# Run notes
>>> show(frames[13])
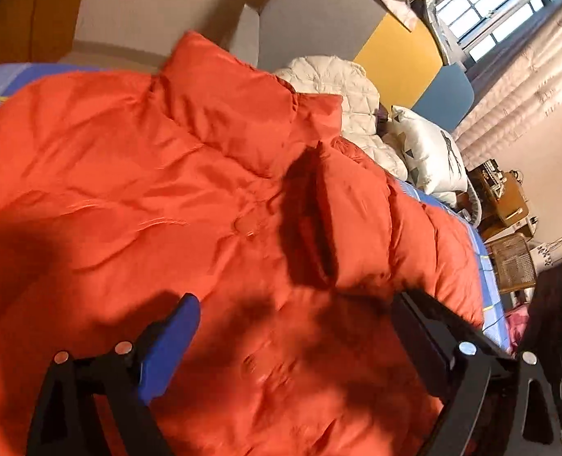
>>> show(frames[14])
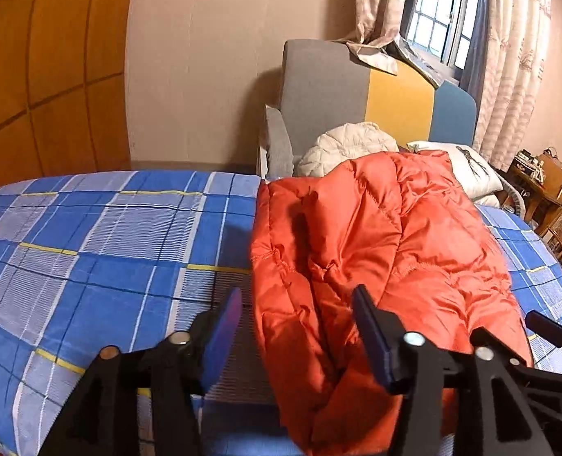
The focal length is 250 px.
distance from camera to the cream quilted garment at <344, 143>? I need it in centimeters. Roughly 86.2 centimetres from the viewpoint.
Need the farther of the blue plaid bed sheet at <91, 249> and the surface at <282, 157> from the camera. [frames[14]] The surface at <282, 157>, I'd say.
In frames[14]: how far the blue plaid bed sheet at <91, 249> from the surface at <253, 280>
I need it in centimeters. Roughly 27.8 centimetres.
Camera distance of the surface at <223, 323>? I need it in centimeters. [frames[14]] Its depth is about 8.9 centimetres.
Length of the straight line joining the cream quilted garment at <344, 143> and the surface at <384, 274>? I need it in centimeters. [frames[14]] 80.8 centimetres or so.
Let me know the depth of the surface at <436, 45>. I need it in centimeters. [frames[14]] Looks like 113.3 centimetres.
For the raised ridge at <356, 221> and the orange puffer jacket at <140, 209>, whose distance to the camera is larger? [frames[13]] The raised ridge is the more distant one.
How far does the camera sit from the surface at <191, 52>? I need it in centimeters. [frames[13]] I'd say 18.5 centimetres.
